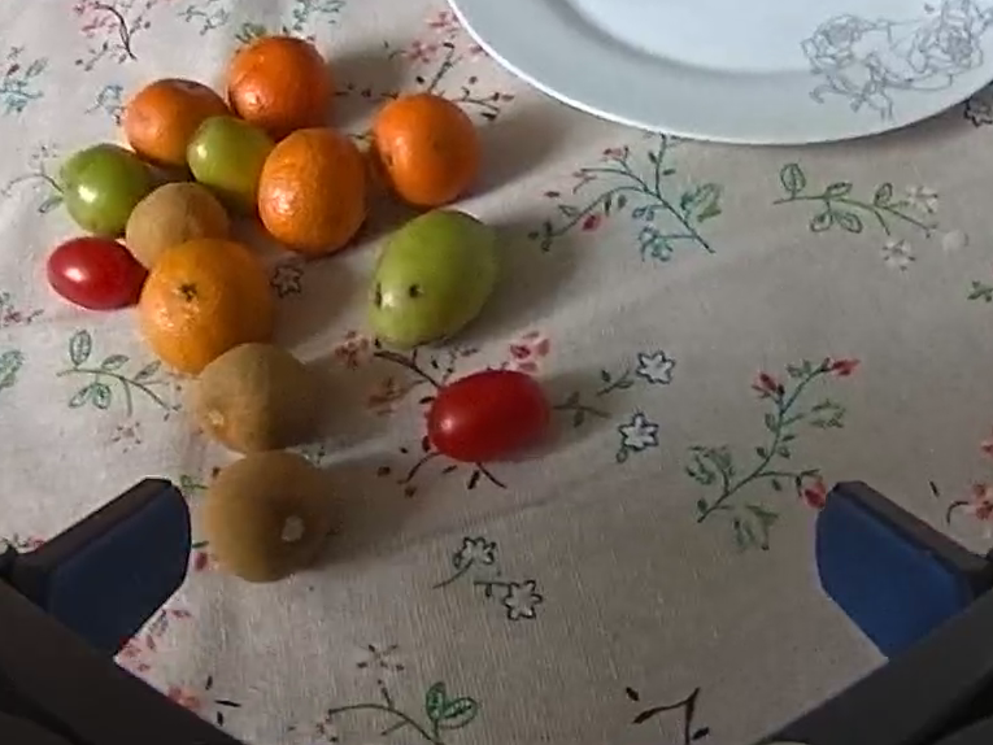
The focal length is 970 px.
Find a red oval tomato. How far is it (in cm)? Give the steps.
Pixel: (496, 412)
Edge pixels: (429, 435), (547, 396)
Apparent size = √((547 − 429)² + (435 − 396)²) = 124 px
Actual size ≈ 2.8 cm
Distance = focal length × actual size / apparent size = 970 × 2.8 / 124 = 21.9 cm
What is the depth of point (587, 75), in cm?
27.2
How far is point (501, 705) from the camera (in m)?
0.182
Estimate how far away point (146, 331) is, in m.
0.234
